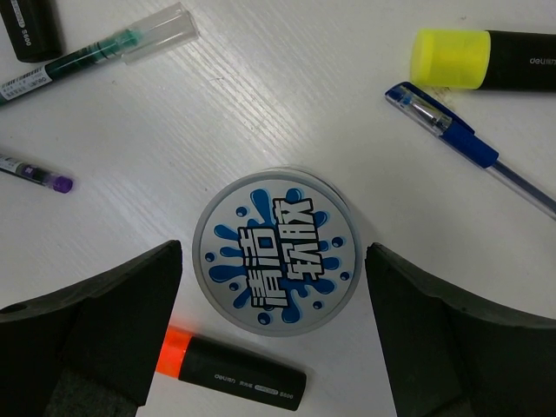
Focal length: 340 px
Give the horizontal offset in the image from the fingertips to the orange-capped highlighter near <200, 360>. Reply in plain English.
Seen from the wrist camera, the orange-capped highlighter near <200, 360> is offset from the fingertips by 0.043 m to the left.
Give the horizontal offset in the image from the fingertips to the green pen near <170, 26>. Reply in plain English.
Seen from the wrist camera, the green pen near <170, 26> is offset from the fingertips by 0.057 m to the left.
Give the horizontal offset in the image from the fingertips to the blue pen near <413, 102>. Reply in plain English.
Seen from the wrist camera, the blue pen near <413, 102> is offset from the fingertips by 0.071 m to the right.
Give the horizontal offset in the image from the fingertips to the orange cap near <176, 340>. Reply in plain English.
Seen from the wrist camera, the orange cap near <176, 340> is offset from the fingertips by 0.058 m to the left.
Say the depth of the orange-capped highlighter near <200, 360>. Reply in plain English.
The z-distance from the camera to the orange-capped highlighter near <200, 360> is 0.195 m.
